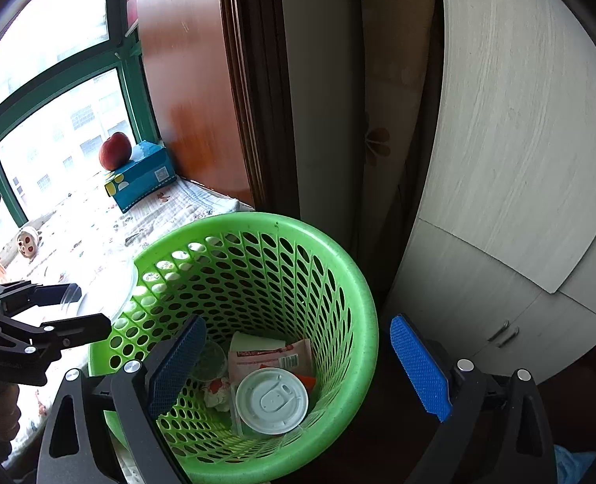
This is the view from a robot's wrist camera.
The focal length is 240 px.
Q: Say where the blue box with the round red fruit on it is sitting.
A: On a cloth-covered ledge by a window
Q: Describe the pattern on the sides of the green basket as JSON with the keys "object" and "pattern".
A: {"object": "green basket", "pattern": "rows of oval holes"}
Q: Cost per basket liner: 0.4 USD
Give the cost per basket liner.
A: Each basket liner costs 0.4 USD.
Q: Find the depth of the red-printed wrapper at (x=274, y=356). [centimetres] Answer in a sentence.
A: I'd estimate 31.6cm.
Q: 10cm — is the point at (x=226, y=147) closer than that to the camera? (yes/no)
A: No
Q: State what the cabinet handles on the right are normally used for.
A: Pulling the cabinet open
